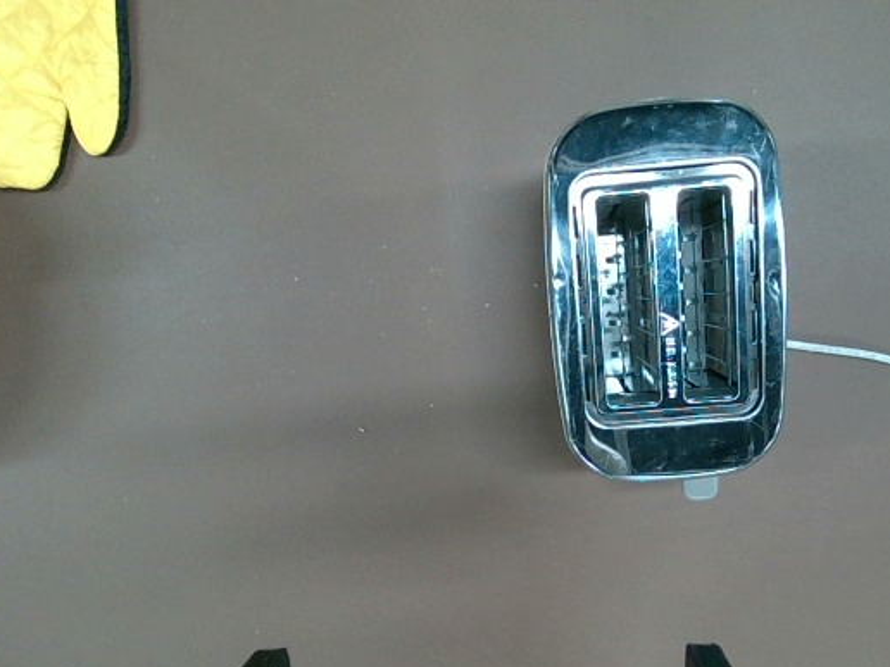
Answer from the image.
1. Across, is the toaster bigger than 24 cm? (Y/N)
N
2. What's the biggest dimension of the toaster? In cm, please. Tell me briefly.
Physically, the toaster is about 24.5 cm in length.
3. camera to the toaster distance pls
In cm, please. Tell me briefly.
The toaster has a depth from the camera of 43.7 cm.
